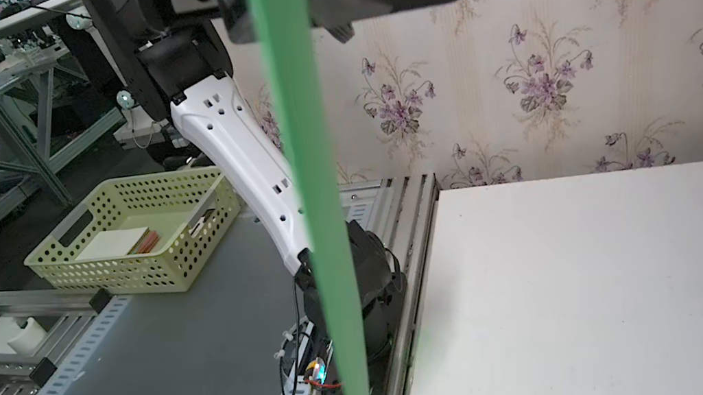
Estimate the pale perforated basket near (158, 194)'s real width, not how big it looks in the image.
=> 31.5 cm
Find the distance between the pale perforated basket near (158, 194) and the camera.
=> 86.6 cm
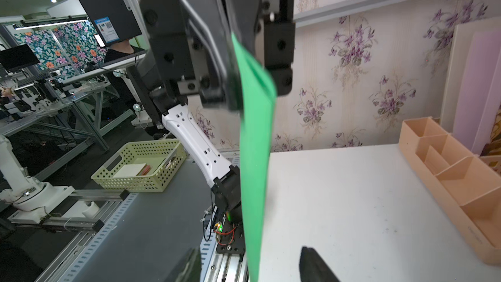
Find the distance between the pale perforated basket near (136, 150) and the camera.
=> 87.4 cm
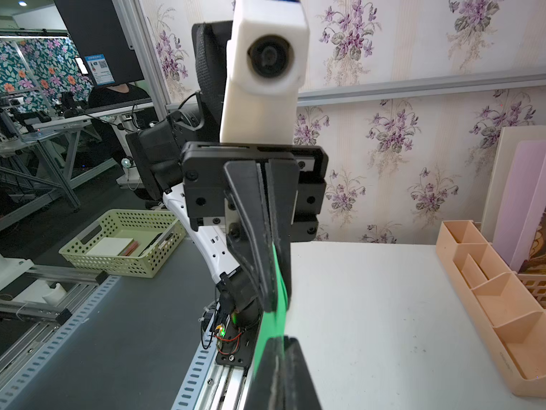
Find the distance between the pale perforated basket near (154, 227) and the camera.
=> 83.5 cm
